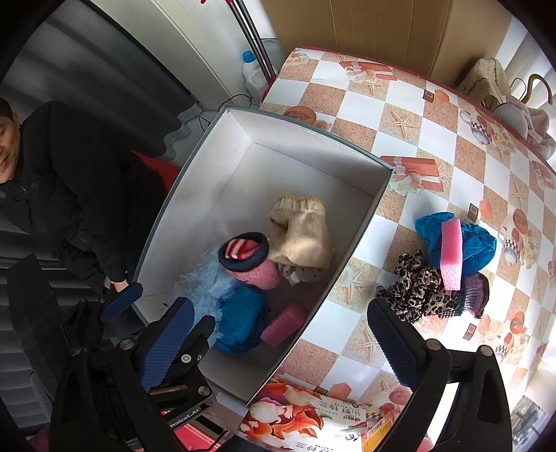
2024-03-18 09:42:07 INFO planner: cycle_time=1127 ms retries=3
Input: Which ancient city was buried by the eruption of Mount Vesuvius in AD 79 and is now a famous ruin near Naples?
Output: The city was Pompeii.
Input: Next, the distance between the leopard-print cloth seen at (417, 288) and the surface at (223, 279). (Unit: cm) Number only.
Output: 22.6
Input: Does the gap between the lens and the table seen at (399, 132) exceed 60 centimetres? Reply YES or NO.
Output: NO
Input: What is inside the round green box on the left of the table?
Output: The box is not round and green but rectangular and grey-white, and it holds a few soft items, including a beige one and some blue plastic.
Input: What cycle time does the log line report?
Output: The log line reports a cycle time of 1127 ms.
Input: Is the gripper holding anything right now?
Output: No, its jaws are open and nothing is held between them.
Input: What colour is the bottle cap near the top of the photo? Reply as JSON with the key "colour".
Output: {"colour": "blue"}
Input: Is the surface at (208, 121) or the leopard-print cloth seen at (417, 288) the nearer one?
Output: leopard-print cloth seen at (417, 288)
